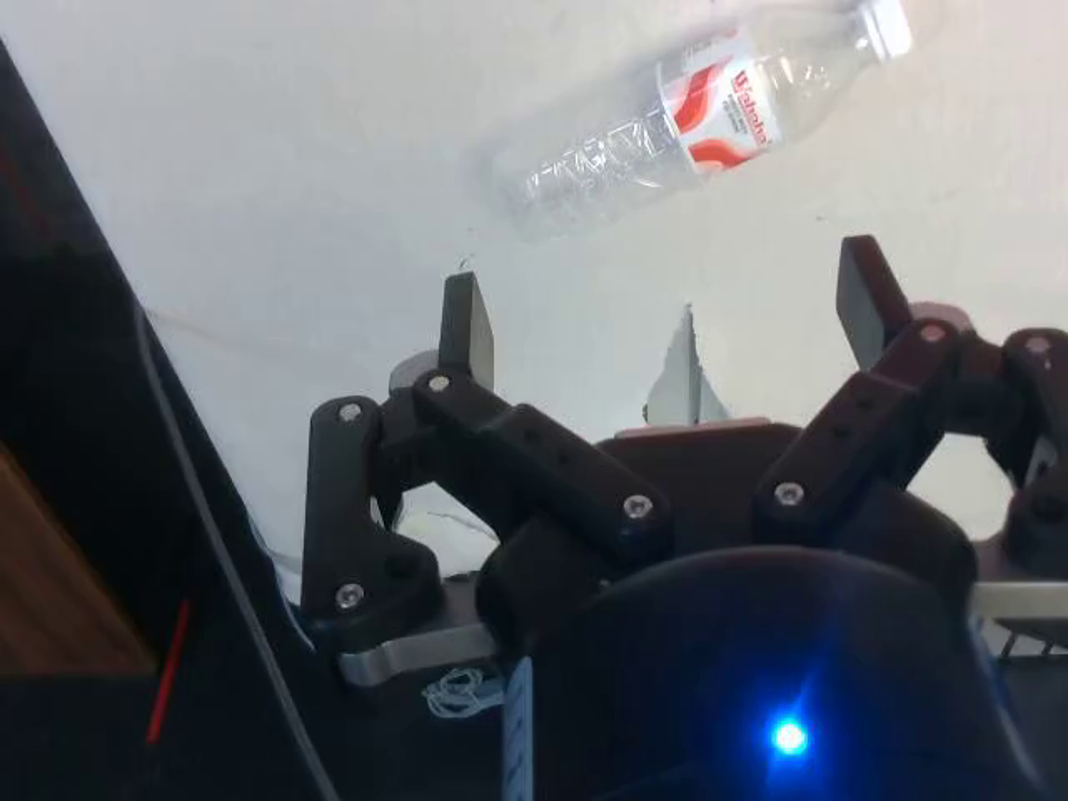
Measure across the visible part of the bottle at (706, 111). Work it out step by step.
True size ~ 6.5 cm
Edge pixels: (679, 53), (733, 168)
Size in pixels = sqrt((733 - 679)**2 + (168 - 53)**2) = 127 px
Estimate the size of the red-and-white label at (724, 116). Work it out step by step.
True size ~ 6.5 cm
Edge pixels: (694, 44), (743, 161)
Size in pixels = sqrt((743 - 694)**2 + (161 - 44)**2) = 127 px
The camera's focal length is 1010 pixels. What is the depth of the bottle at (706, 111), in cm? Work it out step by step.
Distance = focal length * true size / size in pixels = 1010 * 6.5 / 127 = 51.7 cm
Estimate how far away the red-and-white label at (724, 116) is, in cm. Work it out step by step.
Distance = focal length * true size / size in pixels = 1010 * 6.5 / 127 = 51.7 cm
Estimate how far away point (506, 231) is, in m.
0.65
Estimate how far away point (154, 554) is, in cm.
118.5
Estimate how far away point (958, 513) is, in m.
0.86
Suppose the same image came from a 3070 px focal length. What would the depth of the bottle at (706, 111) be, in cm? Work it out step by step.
Distance = focal length * true size / size in pixels = 3070 * 6.5 / 127 = 157.1 cm
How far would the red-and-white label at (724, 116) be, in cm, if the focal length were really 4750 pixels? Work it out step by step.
Distance = focal length * true size / size in pixels = 4750 * 6.5 / 127 = 243.1 cm
